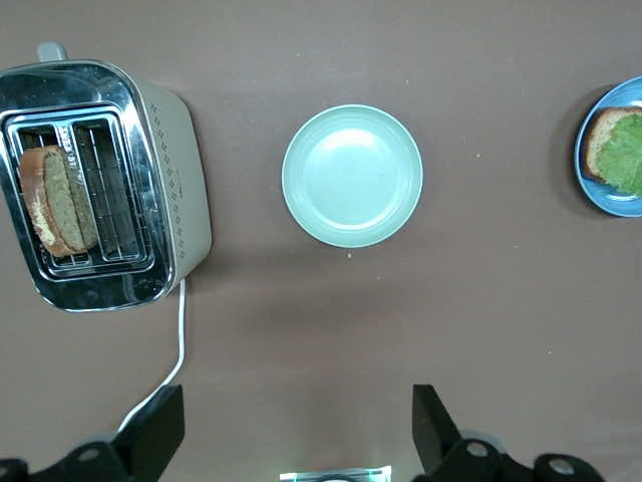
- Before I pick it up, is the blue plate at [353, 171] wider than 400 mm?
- Nope.
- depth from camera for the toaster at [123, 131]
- Maybe 371 mm.
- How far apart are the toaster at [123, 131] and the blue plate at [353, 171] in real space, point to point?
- Roughly 303 mm in a straight line.
